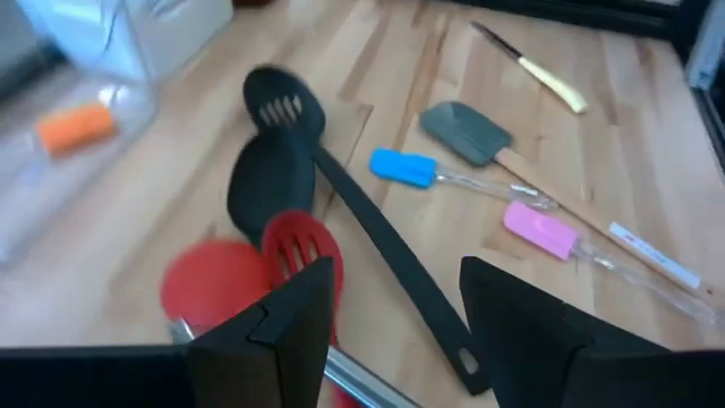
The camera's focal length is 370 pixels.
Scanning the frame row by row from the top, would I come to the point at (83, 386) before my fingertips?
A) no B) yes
A
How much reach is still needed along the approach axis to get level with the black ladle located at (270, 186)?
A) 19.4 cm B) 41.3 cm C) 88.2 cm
A
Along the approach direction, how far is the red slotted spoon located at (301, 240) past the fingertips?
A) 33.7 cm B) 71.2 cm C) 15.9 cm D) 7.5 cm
C
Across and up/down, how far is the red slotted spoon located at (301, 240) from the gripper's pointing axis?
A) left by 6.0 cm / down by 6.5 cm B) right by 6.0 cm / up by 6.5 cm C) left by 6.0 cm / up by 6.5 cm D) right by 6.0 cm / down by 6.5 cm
A
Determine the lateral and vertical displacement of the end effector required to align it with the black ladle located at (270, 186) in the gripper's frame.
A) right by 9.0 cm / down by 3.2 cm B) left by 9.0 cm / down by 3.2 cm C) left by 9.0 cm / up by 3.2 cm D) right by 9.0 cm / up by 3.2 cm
B
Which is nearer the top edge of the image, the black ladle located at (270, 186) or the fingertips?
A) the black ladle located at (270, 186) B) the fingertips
A
